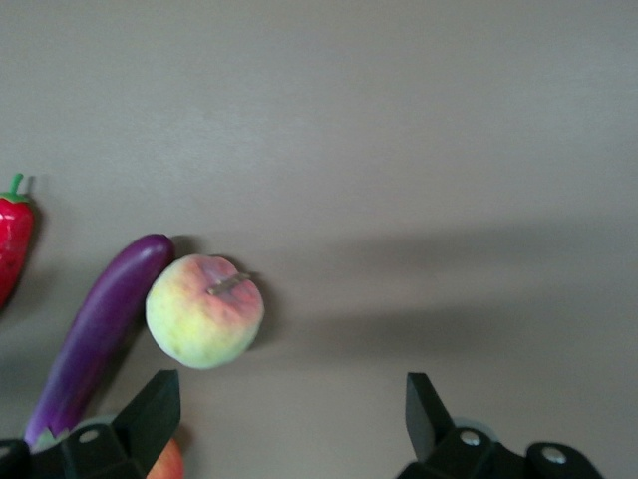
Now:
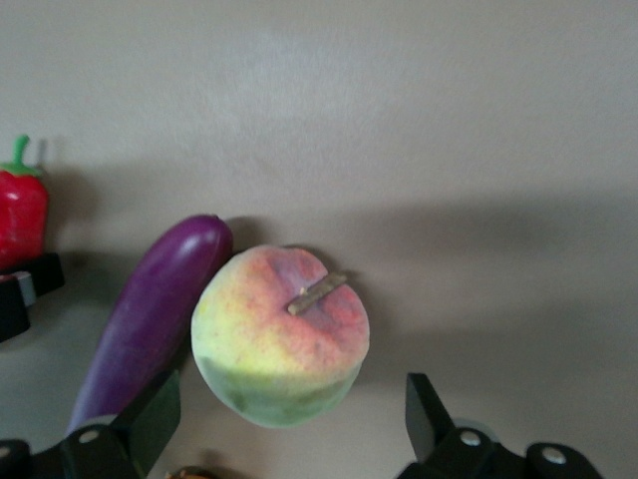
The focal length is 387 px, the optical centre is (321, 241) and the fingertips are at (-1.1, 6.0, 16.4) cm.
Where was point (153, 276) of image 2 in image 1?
[118, 274]
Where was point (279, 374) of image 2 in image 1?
[202, 330]
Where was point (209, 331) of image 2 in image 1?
[159, 305]
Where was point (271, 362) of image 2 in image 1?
[197, 322]
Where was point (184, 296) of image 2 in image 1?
[141, 287]
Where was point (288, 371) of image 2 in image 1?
[207, 328]
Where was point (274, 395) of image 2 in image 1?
[199, 343]
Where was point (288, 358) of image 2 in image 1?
[207, 320]
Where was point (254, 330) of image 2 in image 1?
[187, 303]
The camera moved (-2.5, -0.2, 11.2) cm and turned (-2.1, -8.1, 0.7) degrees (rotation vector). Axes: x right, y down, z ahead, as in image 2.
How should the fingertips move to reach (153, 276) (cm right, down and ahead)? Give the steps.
Same point in image 1: (118, 274)
Lens distortion: small, but there's too little parallax to triangulate reliably
Depth ≈ 19.0 cm
Right of the camera = (x - centre x) · depth / focal length = (153 - 321) · 19.0 / 387 = -8.2 cm
Down from the camera = (y - centre y) · depth / focal length = (276 - 241) · 19.0 / 387 = 1.7 cm
Offset = (right, down, depth) - fingertips = (-8.2, 1.7, 19.0) - (-1.1, 6.0, 16.4) = (-7.1, -4.3, 2.6) cm
Between the fingers? no
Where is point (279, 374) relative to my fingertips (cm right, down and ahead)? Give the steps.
Same point in image 1: (202, 330)
Lens distortion: small
Without the rotation = (202, 330) rotated by (2.1, 8.1, -0.7) degrees = (261, 314)
Parallax in y = 314 - 374 = -60 px
Pixels from centre = 314 - 241 = 73 px
Depth = (focal length · move down - pixels from centre · move ahead) / parallax = (387 · (-0.2) - 73 · 11.2) / (-60) = (-77.4 - 817.6) / (-60) = -895 / (-60) = 14.9 cm
Right of the camera = (x - centre x) · depth / focal length = (279 - 321) · 14.9 / 387 = -1.6 cm
Down from the camera = (y - centre y) · depth / focal length = (374 - 241) · 14.9 / 387 = 5.1 cm
Offset = (right, down, depth) - fingertips = (-1.6, 5.1, 14.9) - (-1.1, 6.0, 16.4) = (-0.5, -0.9, -1.5) cm
Between the fingers? yes
